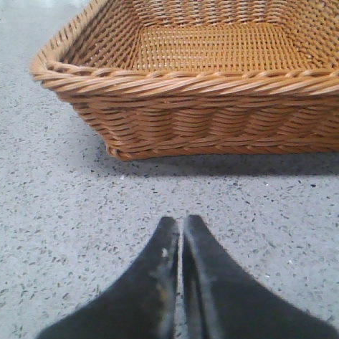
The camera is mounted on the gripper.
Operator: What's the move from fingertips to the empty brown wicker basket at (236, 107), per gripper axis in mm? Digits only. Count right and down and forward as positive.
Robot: [32, -31, 87]
